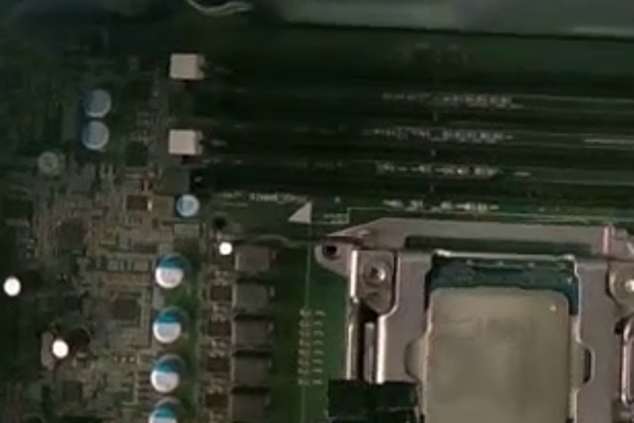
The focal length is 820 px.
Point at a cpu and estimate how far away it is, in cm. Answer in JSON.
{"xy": [495, 366], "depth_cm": 22.1}
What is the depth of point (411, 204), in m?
0.231
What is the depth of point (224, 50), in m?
0.234
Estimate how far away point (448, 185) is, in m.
0.231
